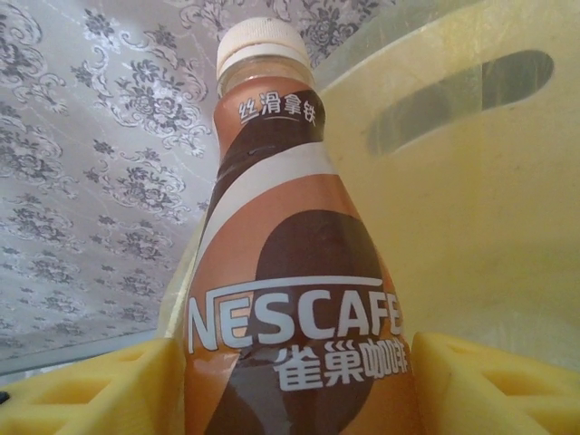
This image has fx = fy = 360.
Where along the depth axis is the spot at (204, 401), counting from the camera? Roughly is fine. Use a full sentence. The distance from the camera to the spot at (204, 401) is 7 centimeters.
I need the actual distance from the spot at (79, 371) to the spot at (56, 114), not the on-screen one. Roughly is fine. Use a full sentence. Going straight from the spot at (79, 371) to the spot at (56, 114) covers 21 centimeters.
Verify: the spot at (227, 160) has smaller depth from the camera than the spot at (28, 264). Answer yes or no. Yes
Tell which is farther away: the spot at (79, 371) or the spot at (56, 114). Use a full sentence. Between the spot at (79, 371) and the spot at (56, 114), the object deeper in the scene is the spot at (56, 114).
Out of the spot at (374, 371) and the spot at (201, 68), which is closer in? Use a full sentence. Depth-wise, of the spot at (374, 371) and the spot at (201, 68), the nearer is the spot at (374, 371).
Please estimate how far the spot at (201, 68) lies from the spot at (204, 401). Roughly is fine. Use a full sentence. The Euclidean distance from the spot at (201, 68) to the spot at (204, 401) measures 18 centimeters.
